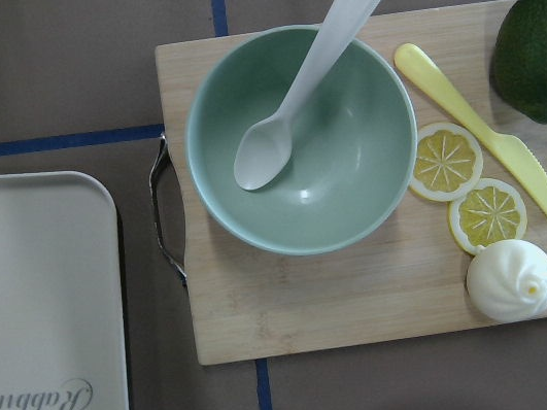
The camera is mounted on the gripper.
depth at pixel (224, 381) (cm): 37
direct distance pixel (60, 27)–pixel (251, 252) (cm): 22
pixel (251, 252) observed depth (cm): 35
distance camera to pixel (66, 81) (cm): 36
pixel (354, 379)–pixel (66, 81) distance (cm): 32
pixel (60, 27) observed depth (cm): 36
camera range to pixel (502, 285) (cm): 33
